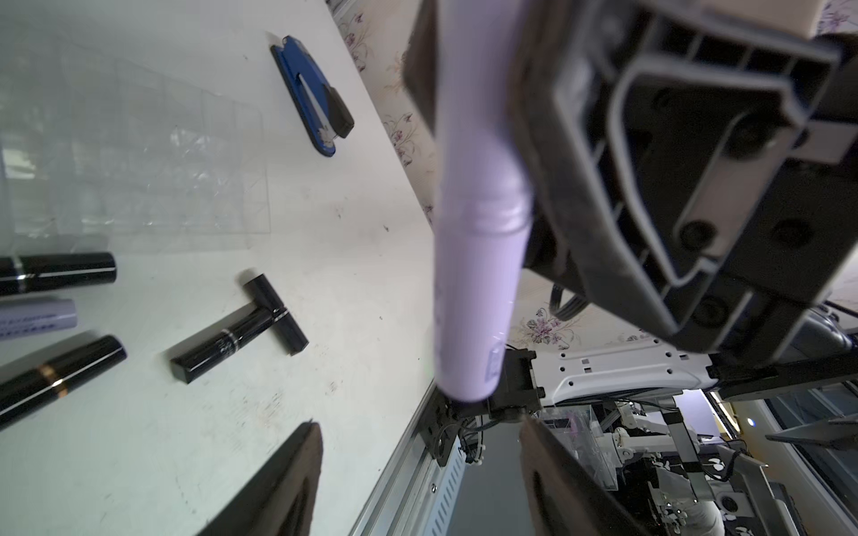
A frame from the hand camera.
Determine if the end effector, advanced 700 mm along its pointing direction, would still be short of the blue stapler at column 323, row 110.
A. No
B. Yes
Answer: A
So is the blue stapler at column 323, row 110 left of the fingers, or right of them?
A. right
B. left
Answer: B
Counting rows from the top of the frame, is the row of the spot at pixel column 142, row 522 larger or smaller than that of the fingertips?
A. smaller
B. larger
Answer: B
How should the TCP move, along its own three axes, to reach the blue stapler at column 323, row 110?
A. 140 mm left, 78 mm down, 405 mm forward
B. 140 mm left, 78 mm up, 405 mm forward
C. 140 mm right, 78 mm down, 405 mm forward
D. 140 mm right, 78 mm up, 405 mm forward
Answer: B
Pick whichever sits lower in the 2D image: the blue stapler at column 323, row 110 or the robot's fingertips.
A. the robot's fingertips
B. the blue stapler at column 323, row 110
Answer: A
